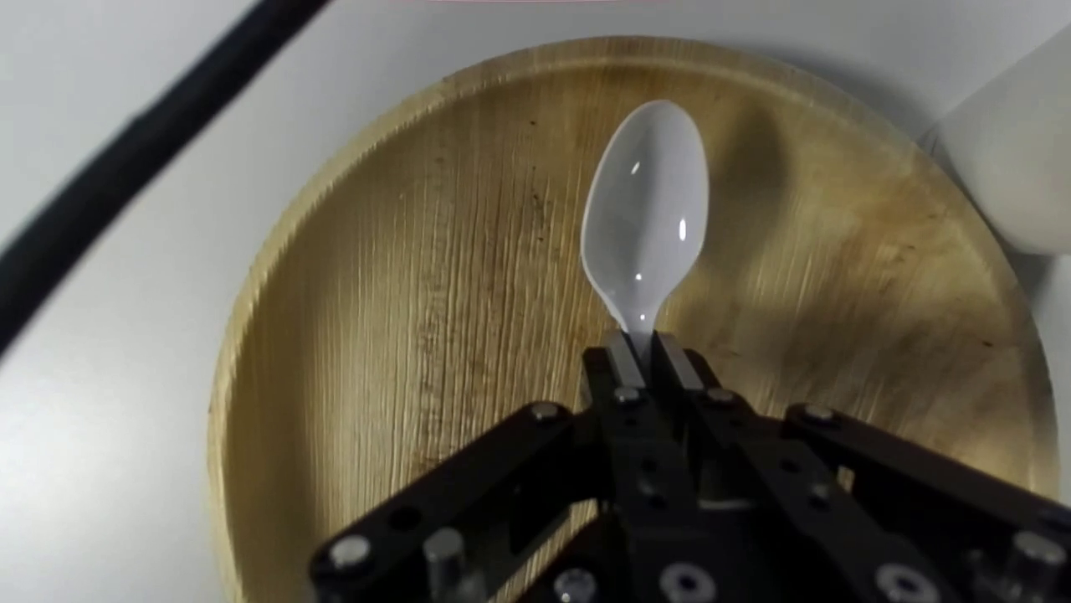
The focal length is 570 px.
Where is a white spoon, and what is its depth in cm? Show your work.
Position in the image: (645, 206)
Edges: (613, 316), (682, 108)
Size in the image = √((682 − 613)² + (316 − 108)²) = 219 px
Physical size ≈ 6.3 cm
Depth = focal length × physical size / size in the image = 570 × 6.3 / 219 = 16.4 cm
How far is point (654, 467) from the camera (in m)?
0.10
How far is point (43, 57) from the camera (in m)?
0.21
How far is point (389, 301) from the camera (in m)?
0.20
